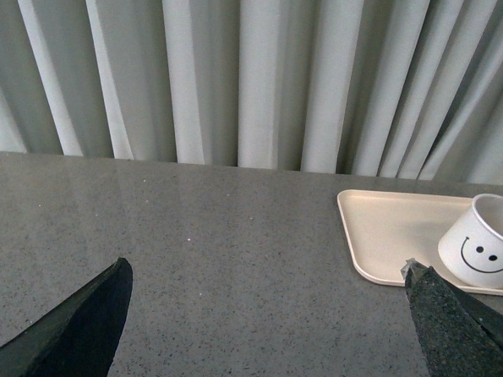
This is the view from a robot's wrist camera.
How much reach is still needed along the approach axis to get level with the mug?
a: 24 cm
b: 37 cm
a
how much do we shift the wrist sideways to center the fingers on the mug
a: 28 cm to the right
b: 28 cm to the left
a
